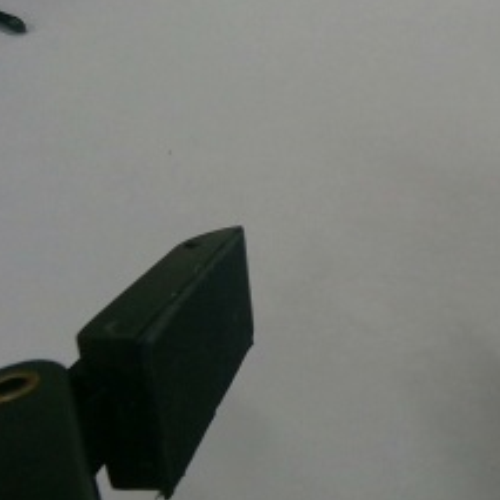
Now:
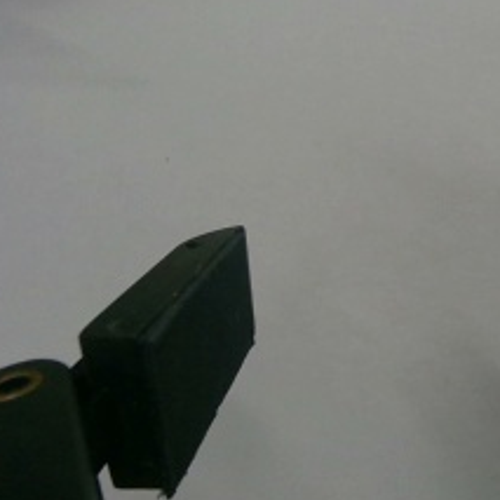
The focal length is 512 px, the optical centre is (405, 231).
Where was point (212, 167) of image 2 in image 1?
[214, 162]
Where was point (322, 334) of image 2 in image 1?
[323, 327]
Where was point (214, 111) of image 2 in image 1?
[217, 106]
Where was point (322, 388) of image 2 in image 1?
[323, 380]
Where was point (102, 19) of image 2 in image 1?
[106, 17]
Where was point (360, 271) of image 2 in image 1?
[361, 263]
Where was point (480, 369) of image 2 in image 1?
[481, 361]
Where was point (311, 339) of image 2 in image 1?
[312, 331]
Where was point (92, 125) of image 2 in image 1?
[96, 122]
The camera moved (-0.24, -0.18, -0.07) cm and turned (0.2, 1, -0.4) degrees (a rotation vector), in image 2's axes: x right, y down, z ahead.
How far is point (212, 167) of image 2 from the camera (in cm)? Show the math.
Match in image 1: (214, 162)
Lens distortion: small
Corrected for the turn = (214, 162) rotated by (-0.2, -1, 0.4) degrees = (204, 162)
Shift in x = 204 − 212 = -8 px, too small to triangulate
Estimated depth ≈ 19.2 cm
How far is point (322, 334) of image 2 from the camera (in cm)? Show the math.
Match in image 1: (323, 327)
Lens distortion: small
Corrected for the turn = (323, 327) rotated by (-0.2, -1, 0.4) degrees = (313, 329)
Shift in x = 313 − 322 = -9 px, too small to triangulate
Estimated depth ≈ 14.9 cm
